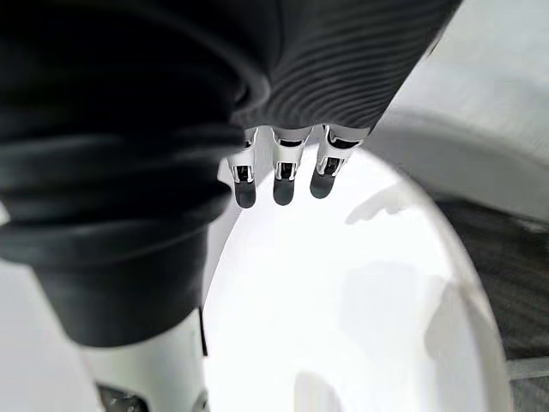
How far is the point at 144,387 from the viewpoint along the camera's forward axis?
0.065 m

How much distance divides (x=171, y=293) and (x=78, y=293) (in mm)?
19

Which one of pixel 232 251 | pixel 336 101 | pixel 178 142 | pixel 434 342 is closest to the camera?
pixel 178 142

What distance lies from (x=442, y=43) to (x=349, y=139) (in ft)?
1.305

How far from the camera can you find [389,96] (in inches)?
2.88

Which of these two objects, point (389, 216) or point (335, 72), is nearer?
point (335, 72)

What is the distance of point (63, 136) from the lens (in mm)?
41

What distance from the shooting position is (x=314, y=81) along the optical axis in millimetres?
64

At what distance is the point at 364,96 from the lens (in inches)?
2.81

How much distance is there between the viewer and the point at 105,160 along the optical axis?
0.044m

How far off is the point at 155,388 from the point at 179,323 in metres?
0.018

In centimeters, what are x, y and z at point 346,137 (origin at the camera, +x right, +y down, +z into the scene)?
(3.3, -3.2, 10.7)

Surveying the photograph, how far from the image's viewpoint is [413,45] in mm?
56

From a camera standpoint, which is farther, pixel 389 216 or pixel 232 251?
pixel 232 251

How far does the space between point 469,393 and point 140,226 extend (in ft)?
0.548

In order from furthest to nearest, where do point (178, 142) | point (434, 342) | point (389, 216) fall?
point (389, 216), point (434, 342), point (178, 142)

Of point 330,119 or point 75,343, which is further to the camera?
point 330,119

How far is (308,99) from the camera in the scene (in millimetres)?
72

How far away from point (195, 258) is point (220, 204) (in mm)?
15

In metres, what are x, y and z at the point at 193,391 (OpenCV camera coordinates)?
(-0.022, 0.051, 0.075)

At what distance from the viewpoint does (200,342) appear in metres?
0.078

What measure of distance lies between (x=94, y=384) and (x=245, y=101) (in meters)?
0.080

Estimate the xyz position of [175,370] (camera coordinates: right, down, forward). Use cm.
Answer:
(-2.4, 4.1, 6.8)
